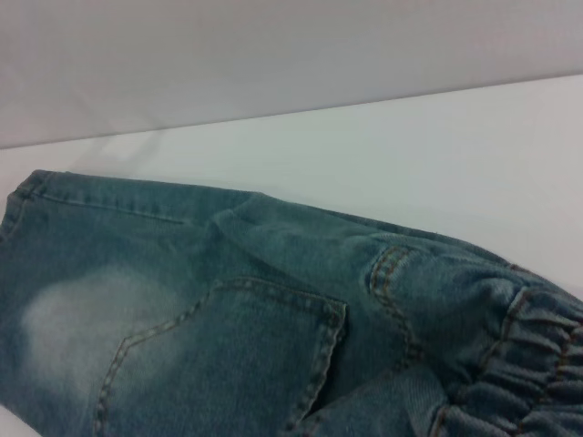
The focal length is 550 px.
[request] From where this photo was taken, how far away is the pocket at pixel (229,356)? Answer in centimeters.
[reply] 29.0
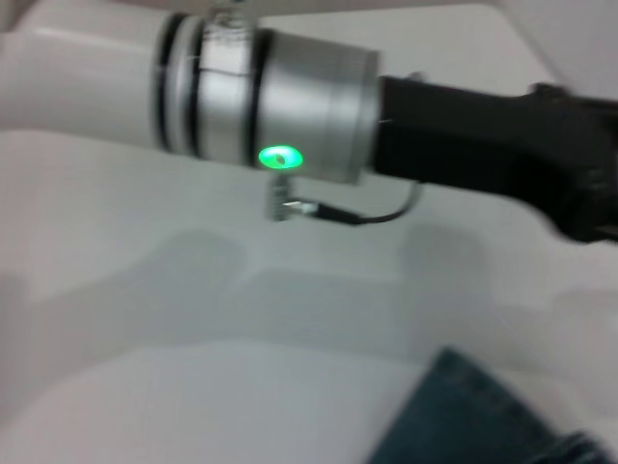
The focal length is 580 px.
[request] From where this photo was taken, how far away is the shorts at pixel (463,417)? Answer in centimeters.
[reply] 33.4
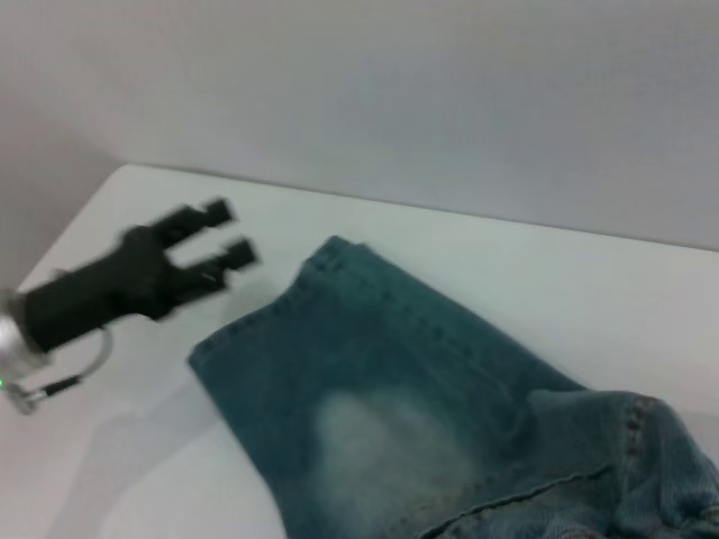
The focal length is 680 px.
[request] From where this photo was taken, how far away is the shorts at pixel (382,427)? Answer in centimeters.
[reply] 45.7
